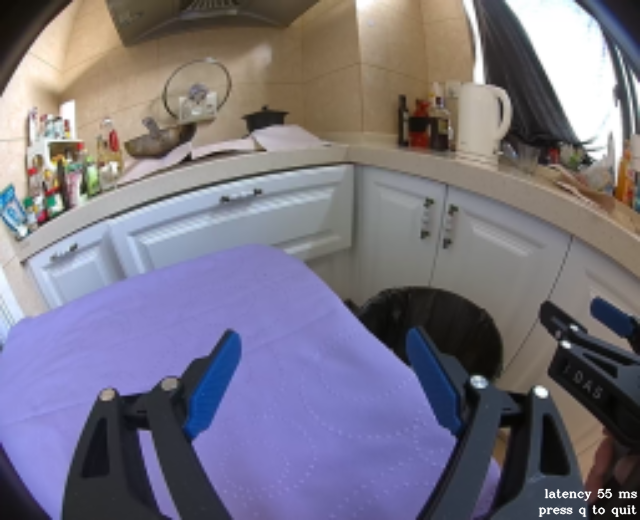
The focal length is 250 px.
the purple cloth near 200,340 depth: 27.1 centimetres
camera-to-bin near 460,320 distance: 42.9 centimetres
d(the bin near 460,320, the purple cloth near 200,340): 45.6 centimetres
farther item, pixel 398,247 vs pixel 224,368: pixel 398,247
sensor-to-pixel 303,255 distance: 83.0 centimetres
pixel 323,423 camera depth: 18.6 centimetres
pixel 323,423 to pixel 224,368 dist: 13.9 centimetres
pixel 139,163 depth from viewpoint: 59.5 centimetres
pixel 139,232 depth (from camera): 50.7 centimetres
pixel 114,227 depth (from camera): 45.5 centimetres
